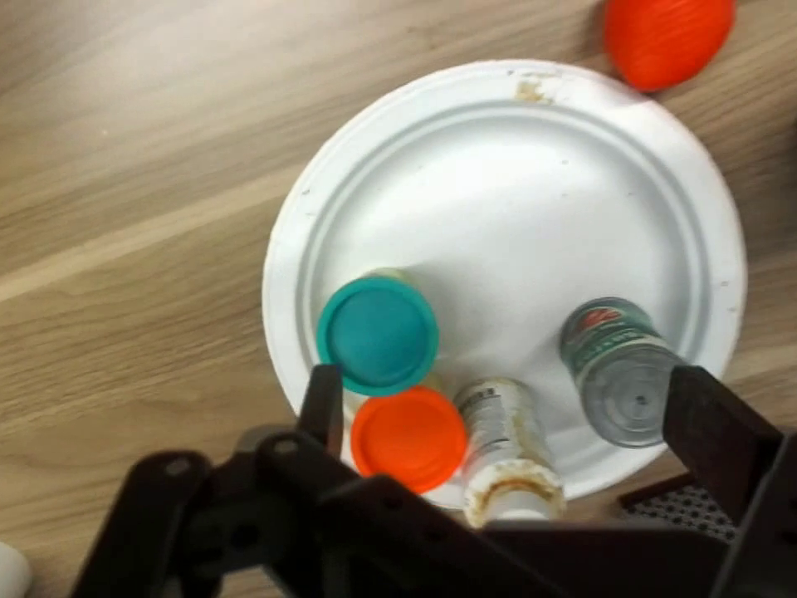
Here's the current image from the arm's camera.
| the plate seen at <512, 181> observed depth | 11 inches. |
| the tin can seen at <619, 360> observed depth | 9 inches. |
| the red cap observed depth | 11 inches. |
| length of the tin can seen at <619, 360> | 3 inches. |
